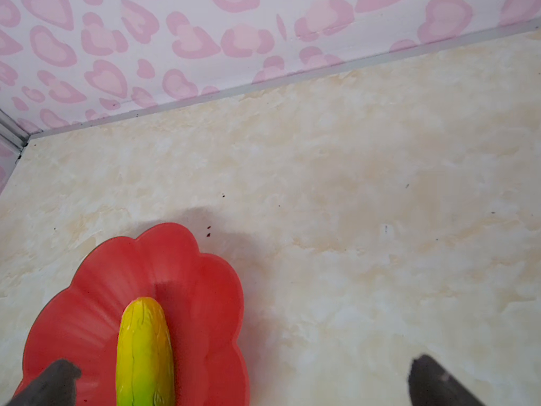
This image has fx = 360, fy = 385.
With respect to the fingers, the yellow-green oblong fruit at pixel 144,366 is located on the left.
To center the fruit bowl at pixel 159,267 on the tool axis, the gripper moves 3 in left and 7 in down.
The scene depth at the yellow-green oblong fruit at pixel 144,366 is 12 in.
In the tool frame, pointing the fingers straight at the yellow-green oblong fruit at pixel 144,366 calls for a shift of 3 in left and 7 in down.
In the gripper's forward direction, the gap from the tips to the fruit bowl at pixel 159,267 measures 10 in.
